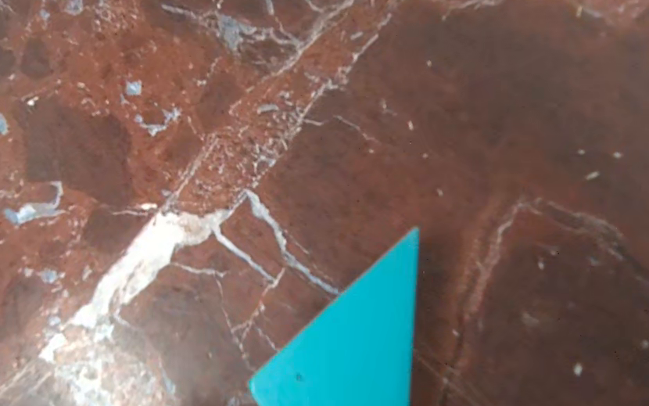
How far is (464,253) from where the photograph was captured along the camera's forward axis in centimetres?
12.8

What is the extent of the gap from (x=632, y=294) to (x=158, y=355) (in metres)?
0.11

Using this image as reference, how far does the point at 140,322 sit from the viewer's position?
125 mm

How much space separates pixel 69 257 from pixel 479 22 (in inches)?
4.64

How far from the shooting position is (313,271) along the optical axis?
12.7 cm

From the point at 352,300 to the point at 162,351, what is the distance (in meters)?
0.05

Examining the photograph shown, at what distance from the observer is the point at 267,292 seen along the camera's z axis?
0.13 meters

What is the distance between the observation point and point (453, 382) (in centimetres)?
12.3

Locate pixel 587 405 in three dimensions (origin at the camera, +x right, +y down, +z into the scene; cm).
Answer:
(5.6, 4.1, 12.2)

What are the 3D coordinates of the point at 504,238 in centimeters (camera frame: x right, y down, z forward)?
(4.1, 0.8, 12.9)

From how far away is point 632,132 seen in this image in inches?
5.25

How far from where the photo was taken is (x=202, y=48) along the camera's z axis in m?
0.14

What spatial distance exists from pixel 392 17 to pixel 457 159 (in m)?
0.04

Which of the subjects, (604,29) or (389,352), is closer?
(389,352)

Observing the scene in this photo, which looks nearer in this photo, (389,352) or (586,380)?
(389,352)

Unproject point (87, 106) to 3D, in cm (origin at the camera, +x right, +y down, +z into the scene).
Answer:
(-6.4, -2.4, 13.5)

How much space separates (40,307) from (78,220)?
0.02 meters

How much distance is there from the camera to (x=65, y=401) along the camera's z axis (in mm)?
121

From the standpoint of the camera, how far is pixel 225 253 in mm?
128
